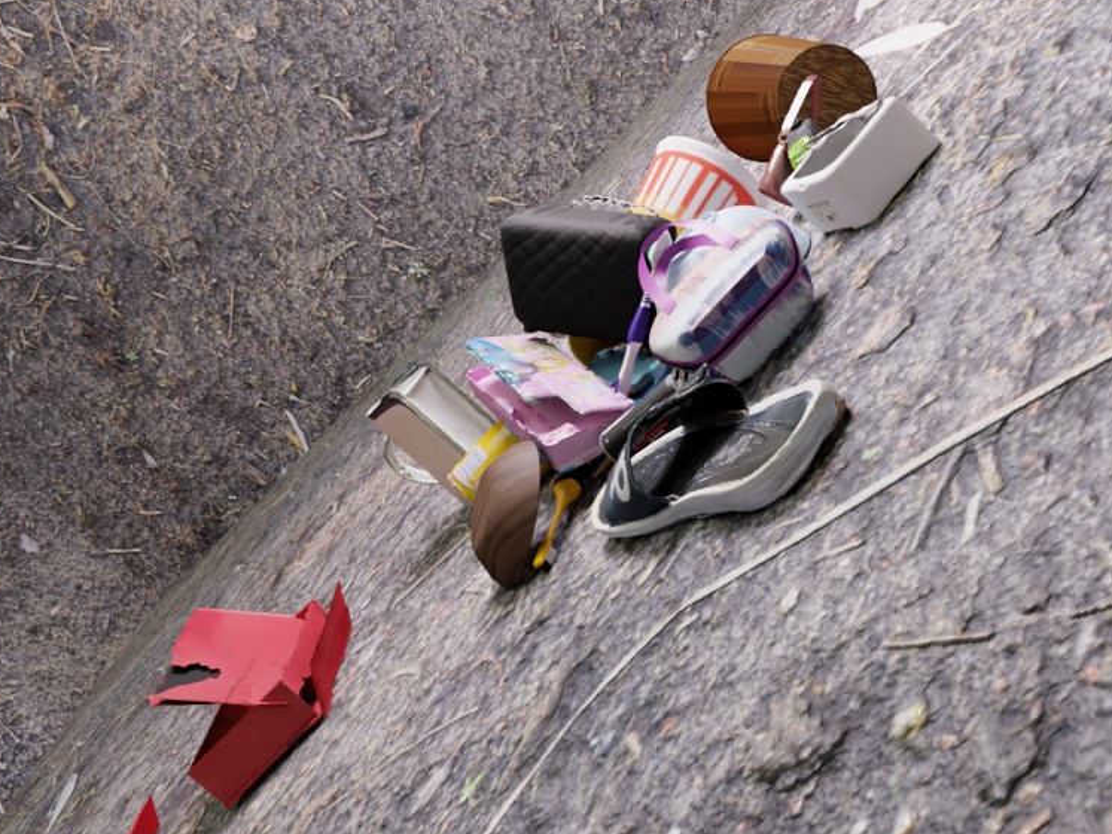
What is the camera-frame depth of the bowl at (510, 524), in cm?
109.1
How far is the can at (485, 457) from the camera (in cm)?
126.6
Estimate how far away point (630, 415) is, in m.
1.143
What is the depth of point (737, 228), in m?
1.125
